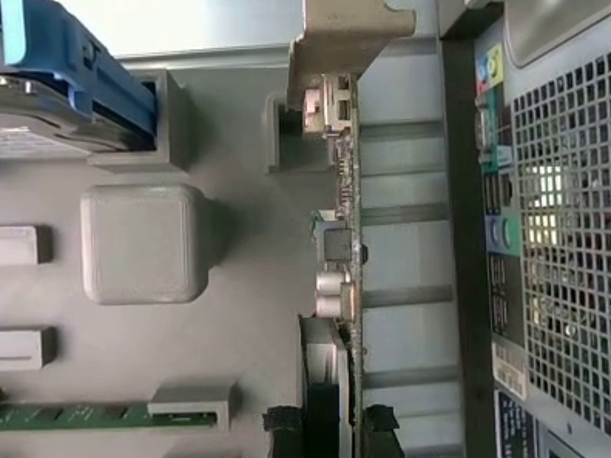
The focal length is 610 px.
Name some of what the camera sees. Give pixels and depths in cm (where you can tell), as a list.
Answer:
- gray holder (241, 329): 28.8 cm
- bracket (340, 11): 11.9 cm
- gpu (340, 219)

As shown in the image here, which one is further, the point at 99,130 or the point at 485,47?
the point at 485,47

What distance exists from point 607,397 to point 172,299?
0.430ft

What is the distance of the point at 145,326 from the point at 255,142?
3.96 inches

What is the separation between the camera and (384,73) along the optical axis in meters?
0.291

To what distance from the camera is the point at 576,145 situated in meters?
0.192

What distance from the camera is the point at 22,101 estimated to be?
0.148m

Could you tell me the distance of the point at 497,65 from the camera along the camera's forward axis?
0.819 ft

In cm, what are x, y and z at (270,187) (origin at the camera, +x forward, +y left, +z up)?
(28.6, 1.6, 1.9)

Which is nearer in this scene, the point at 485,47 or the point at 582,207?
the point at 582,207

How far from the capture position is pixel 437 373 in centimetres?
29.5

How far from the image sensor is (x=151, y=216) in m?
0.145

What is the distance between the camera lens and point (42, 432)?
256 mm

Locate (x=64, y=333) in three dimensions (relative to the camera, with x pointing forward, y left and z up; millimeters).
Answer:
(283, 114, -50)

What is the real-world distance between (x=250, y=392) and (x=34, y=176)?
5.63 inches

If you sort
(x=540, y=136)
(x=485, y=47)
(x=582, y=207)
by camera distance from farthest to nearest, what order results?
(x=485, y=47), (x=540, y=136), (x=582, y=207)

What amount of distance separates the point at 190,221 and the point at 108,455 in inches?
7.46

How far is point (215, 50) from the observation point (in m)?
0.289
